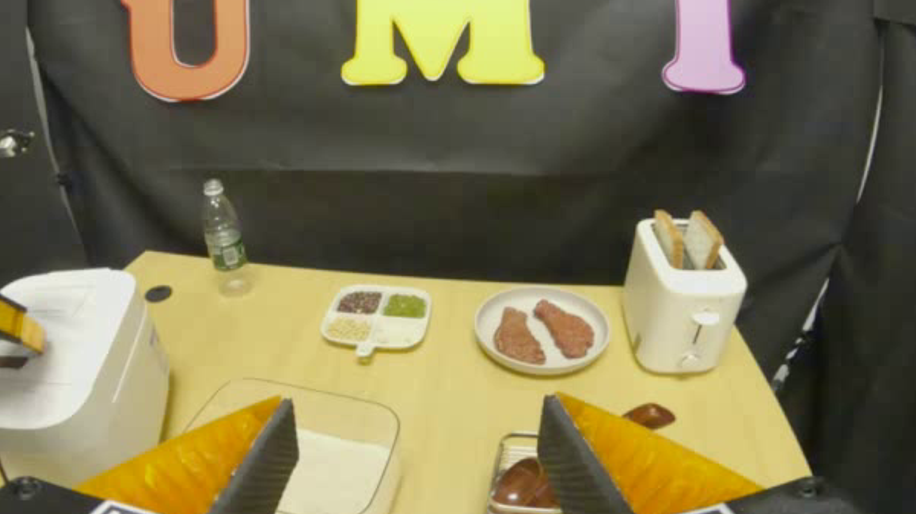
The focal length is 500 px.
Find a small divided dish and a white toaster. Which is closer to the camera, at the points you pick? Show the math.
Small divided dish: pixel (376, 311), depth ≈ 76.6 cm
White toaster: pixel (681, 301), depth ≈ 53.5 cm
Depths: 53.5 < 76.6
Closer to the camera: white toaster
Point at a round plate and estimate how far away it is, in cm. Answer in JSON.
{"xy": [518, 296], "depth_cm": 78.0}
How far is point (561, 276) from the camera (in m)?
0.95
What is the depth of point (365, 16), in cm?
81.1
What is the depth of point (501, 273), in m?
0.96
